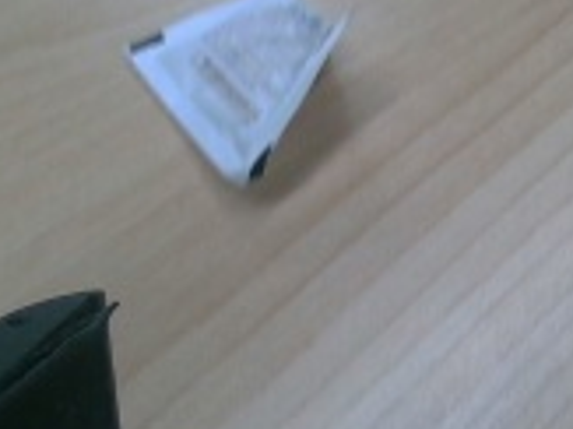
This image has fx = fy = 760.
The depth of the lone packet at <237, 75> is 19.4 centimeters.
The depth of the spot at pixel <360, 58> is 20.7 centimeters.
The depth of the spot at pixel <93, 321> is 8.9 centimeters.
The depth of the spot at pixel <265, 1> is 21.1 centimeters.
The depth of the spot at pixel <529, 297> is 15.8 centimeters.
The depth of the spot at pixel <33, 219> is 18.7 centimeters.
